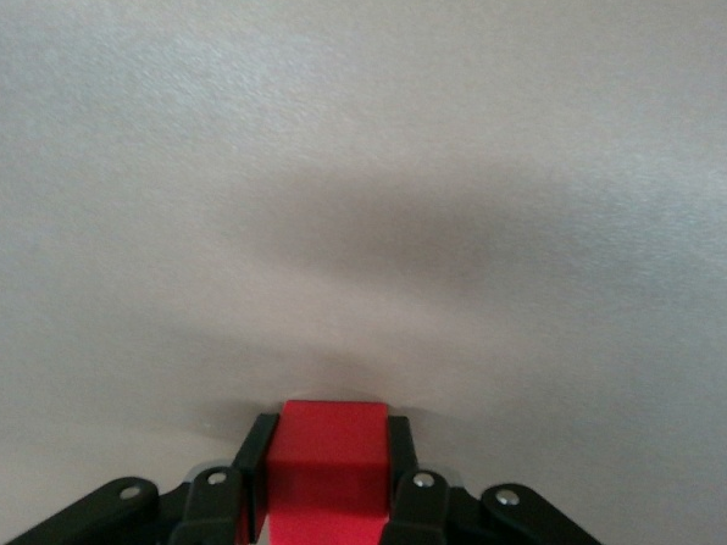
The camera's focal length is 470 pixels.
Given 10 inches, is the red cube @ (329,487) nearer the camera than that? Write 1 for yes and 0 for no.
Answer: 1
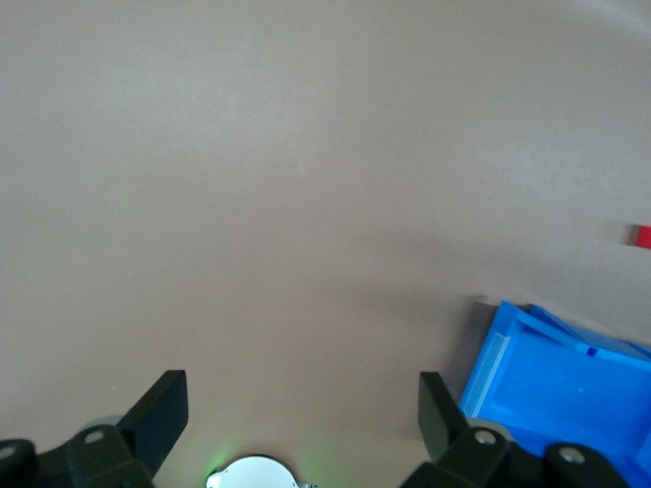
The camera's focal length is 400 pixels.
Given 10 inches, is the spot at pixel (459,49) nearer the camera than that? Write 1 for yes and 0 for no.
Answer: 0
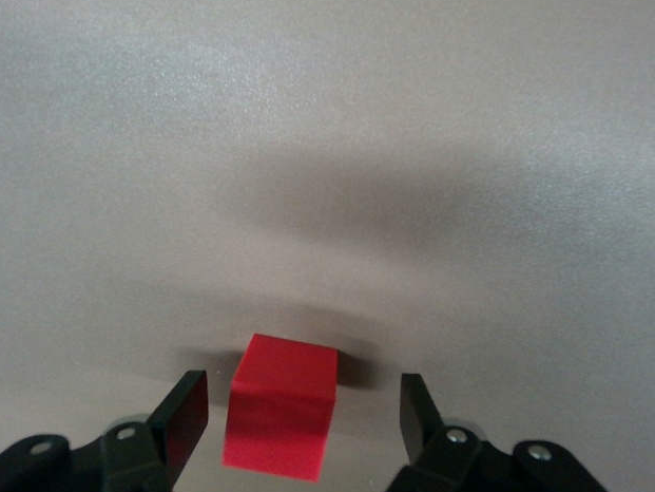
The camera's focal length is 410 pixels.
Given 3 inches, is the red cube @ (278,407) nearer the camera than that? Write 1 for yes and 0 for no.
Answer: 0
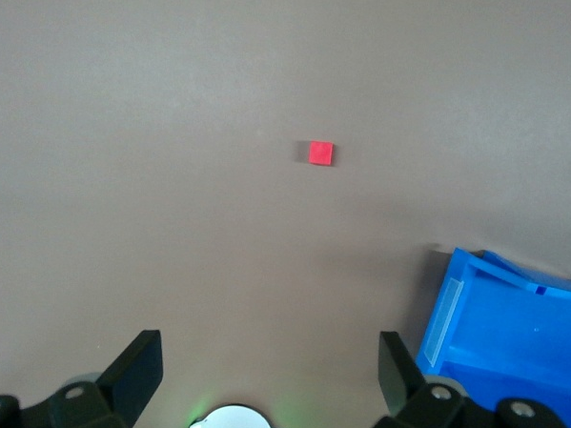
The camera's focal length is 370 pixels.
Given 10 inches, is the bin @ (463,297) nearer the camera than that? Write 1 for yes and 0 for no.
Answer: 0
